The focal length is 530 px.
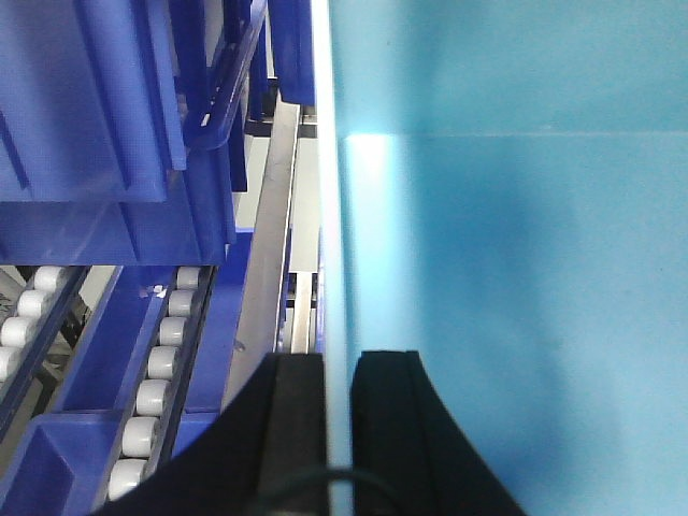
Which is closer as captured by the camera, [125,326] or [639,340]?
[639,340]

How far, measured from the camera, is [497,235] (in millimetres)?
216

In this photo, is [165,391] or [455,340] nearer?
[455,340]

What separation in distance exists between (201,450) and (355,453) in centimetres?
2.3

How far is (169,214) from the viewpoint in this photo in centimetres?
51.9

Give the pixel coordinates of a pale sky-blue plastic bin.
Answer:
[516, 269]

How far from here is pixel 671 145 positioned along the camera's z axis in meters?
0.237

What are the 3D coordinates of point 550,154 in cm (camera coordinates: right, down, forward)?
(9.8, -3.5, 23.4)

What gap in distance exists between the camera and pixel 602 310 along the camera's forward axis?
0.206 metres

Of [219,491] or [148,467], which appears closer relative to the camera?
[219,491]

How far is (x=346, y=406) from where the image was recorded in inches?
3.71

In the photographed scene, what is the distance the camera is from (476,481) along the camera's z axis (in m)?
0.074

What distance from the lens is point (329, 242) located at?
0.418ft

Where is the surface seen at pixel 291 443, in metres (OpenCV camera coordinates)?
(-0.006, 0.033, 0.084)

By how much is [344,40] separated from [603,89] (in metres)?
0.112

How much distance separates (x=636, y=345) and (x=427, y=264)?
8.4 centimetres

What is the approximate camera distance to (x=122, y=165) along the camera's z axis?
35.5 centimetres

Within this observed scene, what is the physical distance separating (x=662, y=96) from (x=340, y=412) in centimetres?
21.7
